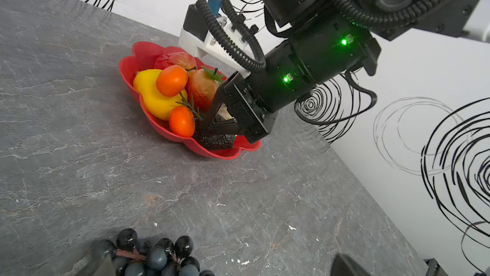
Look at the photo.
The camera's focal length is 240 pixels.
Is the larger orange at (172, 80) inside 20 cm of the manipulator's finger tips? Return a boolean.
False
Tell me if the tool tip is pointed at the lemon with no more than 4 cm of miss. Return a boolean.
False
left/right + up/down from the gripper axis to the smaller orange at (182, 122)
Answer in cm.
Left 5.0 cm; down 5.3 cm
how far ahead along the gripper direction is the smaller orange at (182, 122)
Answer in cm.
22.8 cm
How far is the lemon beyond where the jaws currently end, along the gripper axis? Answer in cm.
25.3 cm
